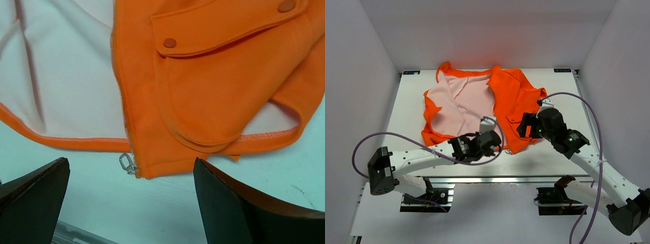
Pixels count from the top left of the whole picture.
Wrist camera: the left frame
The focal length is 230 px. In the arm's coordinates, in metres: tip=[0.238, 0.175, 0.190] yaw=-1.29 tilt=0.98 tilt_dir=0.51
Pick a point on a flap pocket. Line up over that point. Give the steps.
Flap pocket: pixel (224, 63)
Where the gripper would land: (174, 158)
Error right in the picture: about 0.060 m
Error up in the picture: about 0.109 m
Picture right, in the arm's axes = (cos(yaw), sin(yaw)) = (cos(-1.29), sin(-1.29)) = (0.277, -0.961)
Picture up, in the arm's axes = (-sin(yaw), cos(yaw)) = (0.961, 0.277)
Move = error right * picture right + error up * picture up = 0.060 * (0.277, -0.961) + 0.109 * (0.961, 0.277) = (0.121, -0.027) m
Goal = tip + move = (0.238, 0.175) + (0.121, -0.027) = (0.359, 0.148) m
Distance to move = sqrt(0.121^2 + (-0.027)^2) = 0.124 m
Already lined up (within 0.02 m)? 0.124 >= 0.02, so no
